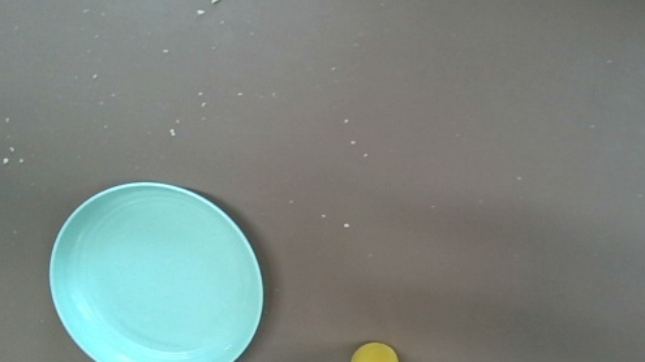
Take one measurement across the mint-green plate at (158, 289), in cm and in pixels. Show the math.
Physical span ≈ 19.8 cm
Edge pixels: (50, 283), (262, 283)
Span in pixels = 262 − 50 = 212 px
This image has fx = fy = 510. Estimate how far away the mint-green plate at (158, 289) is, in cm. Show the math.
Depth = focal length × physical span ÷ span in pixels = 510 × 19.8 ÷ 212 = 47.6 cm
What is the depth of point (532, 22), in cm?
42.9
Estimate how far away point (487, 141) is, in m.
0.45
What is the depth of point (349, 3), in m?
0.43
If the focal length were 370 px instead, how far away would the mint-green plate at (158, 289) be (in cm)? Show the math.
Depth = focal length × physical span ÷ span in pixels = 370 × 19.8 ÷ 212 = 34.6 cm
